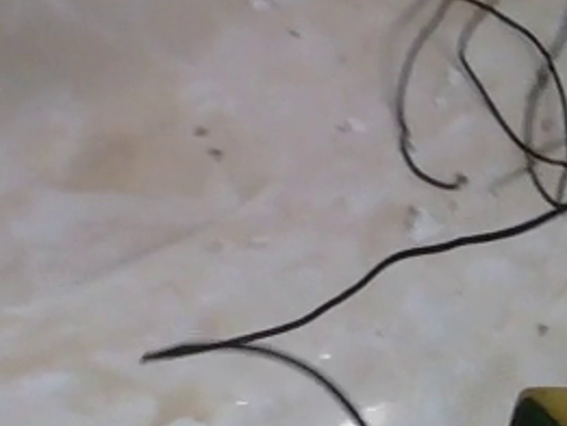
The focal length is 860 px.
the spot at x=468, y=48/the spot at x=81, y=170 farther from lens ... spot at x=468, y=48
measured depth of the spot at x=257, y=396 (inches) ... 11
point-to-point distance the spot at x=468, y=48–the spot at x=81, y=170 (inches) ... 6
the spot at x=131, y=337 range from camera (inches) ... 10
lens-to-spot at x=224, y=385 distance (inches) ... 11
distance from camera to the spot at x=46, y=70 (inches) ... 10
